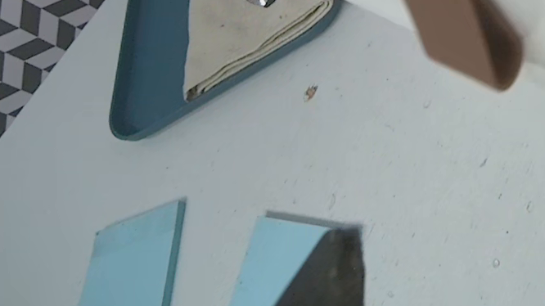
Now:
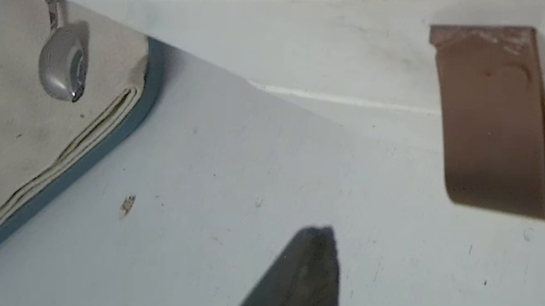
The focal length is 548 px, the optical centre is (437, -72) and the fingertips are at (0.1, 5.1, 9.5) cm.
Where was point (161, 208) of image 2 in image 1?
[340, 98]
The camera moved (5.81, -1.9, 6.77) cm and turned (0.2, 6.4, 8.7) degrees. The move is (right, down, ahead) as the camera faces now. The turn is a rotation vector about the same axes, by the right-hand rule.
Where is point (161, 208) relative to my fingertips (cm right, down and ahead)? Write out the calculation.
Same point in image 1: (340, 98)
Lens distortion: small
With the camera's turn undone = (340, 98) rotated by (-0.2, -6.4, -8.7) degrees = (303, 122)
Shift in x = 303 - 161 = 142 px
Pixels from centre = 303 - 437 = -134 px
Depth = (focal length · move right - pixels from centre · move ahead) / shift = (548 · 5.81 - (-134) · 6.77) / 142 = (3183.88 - (-907.18)) / 142 = 4091.06 / 142 = 28.8 cm
Right of the camera ≈ -14.7 cm
Down from the camera ≈ 13.8 cm
From the fingertips = (right, down, depth) - fingertips = (-14.7, 13.8, 28.8) - (0.1, 5.1, 9.5) = (-14.8, 8.7, 19.3) cm
Between the fingers? no
